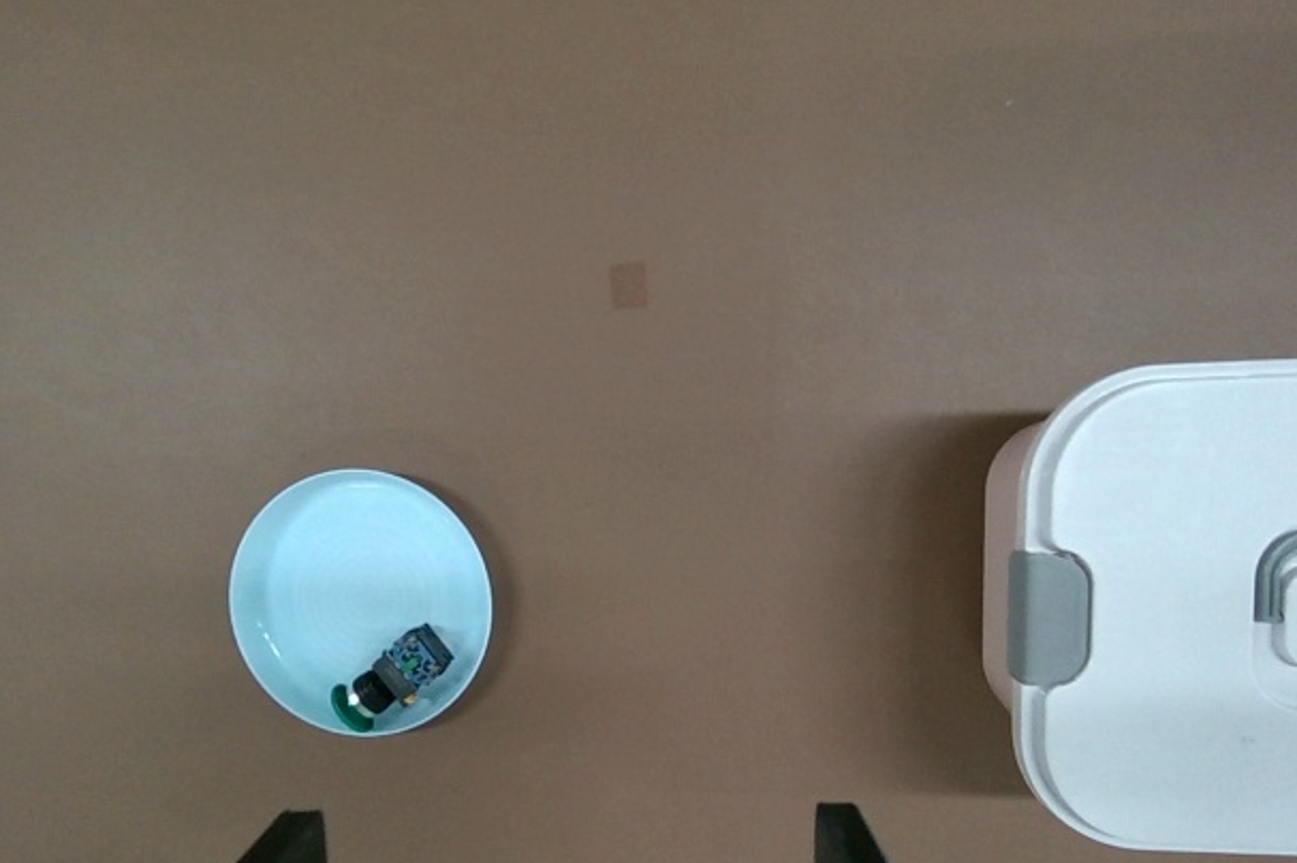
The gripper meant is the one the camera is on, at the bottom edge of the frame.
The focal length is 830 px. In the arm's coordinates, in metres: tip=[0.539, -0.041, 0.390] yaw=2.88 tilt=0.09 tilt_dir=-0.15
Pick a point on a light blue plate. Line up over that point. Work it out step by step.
Light blue plate: at (353, 556)
Going straight down, the gripper lands at: (665, 545)
Gap right in the image ≈ -0.216 m
Gap up in the image ≈ -0.006 m
Image right, in the arm's axes = (cos(yaw), sin(yaw)) = (cos(2.88), sin(2.88)) = (-0.966, 0.259)
Image up, in the arm's axes = (-sin(yaw), cos(yaw)) = (-0.259, -0.966)
Move = gap right * image right + gap up * image up = -0.216 * (-0.966, 0.259) + (-0.006) * (-0.259, -0.966) = (0.210, -0.050) m
Target = tip + move = (0.539, -0.041) + (0.210, -0.050) = (0.749, -0.091) m
Length of the move = sqrt(0.210^2 + (-0.050)^2) = 0.216 m
Already lined up (within 0.02 m)? 0.216 >= 0.02, so no
